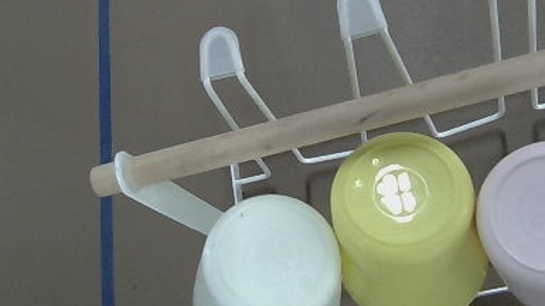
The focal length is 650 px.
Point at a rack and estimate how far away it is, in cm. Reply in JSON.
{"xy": [360, 9], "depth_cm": 28.9}
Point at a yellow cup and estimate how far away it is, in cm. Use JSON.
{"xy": [408, 245], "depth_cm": 24.8}
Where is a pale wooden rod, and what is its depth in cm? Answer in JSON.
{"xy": [409, 104], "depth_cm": 25.2}
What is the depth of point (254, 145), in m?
0.26
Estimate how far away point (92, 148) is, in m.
0.49
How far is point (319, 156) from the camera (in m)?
0.44
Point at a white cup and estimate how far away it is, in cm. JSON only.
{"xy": [265, 288], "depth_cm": 26.0}
